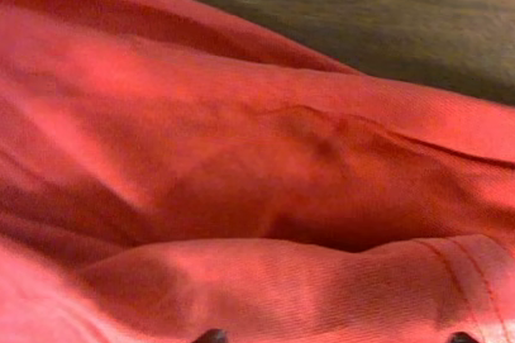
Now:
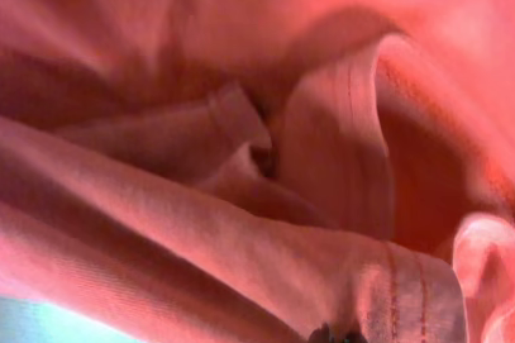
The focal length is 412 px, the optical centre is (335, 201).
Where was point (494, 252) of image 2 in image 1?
out of view
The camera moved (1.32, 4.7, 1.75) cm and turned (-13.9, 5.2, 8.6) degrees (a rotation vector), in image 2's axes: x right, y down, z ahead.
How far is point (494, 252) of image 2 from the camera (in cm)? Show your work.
In image 1: out of view, so can't triangulate
Depth ≈ 14.7 cm
